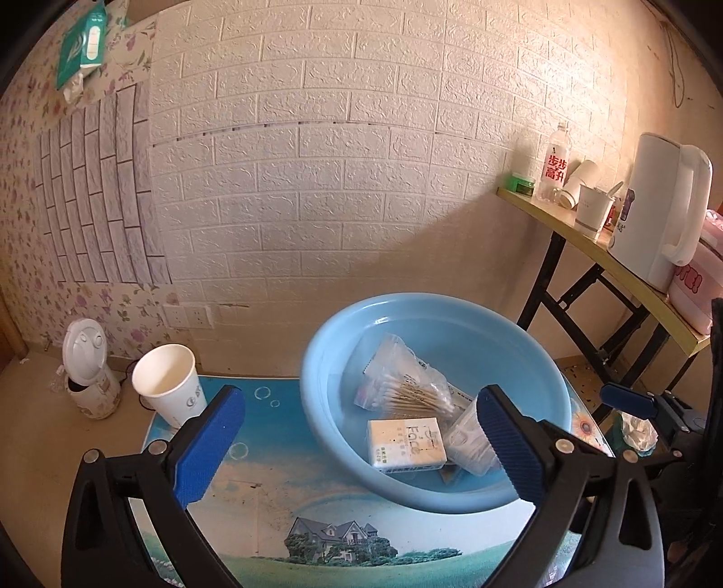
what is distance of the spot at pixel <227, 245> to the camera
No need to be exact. approximately 65 cm
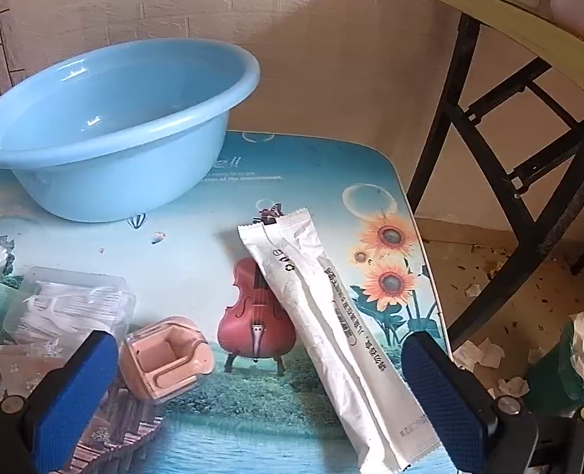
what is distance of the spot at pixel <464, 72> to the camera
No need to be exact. approximately 54 cm
